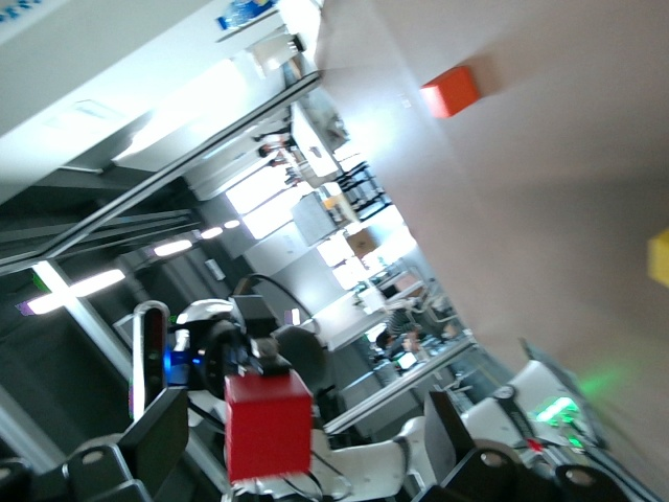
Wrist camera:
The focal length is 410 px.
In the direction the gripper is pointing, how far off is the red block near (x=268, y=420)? 12.7 centimeters
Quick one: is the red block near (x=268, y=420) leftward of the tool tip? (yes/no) yes
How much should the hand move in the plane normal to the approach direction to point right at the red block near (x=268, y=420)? left 3.9 centimeters, down 8.0 centimeters
